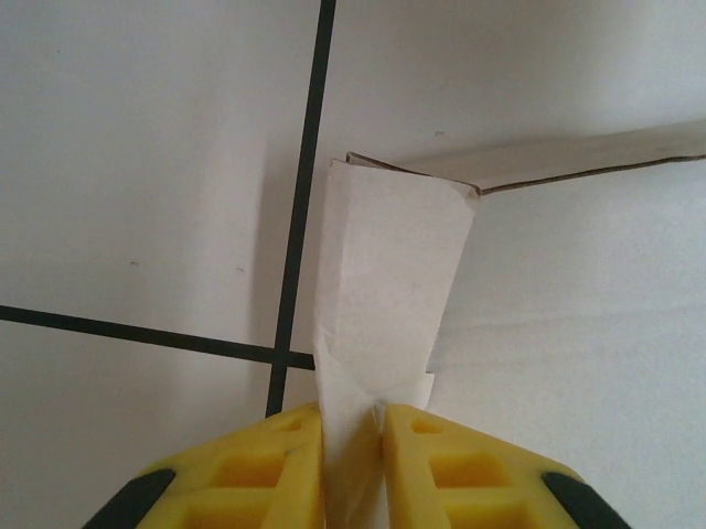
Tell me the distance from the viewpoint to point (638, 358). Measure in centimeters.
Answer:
The camera is separated from point (638, 358) by 9.8 centimeters.
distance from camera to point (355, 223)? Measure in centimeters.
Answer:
Looking through the camera, point (355, 223) is about 8.3 centimeters away.
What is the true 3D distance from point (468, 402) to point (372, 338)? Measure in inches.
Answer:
Taking depth into account, point (468, 402) and point (372, 338) are 1.3 inches apart.
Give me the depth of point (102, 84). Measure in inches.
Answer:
Relative to the camera, point (102, 84) sits at a depth of 4.6 inches.
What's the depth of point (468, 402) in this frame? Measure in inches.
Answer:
The estimated depth of point (468, 402) from the camera is 4.1 inches.
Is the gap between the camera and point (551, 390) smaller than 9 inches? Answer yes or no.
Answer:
yes
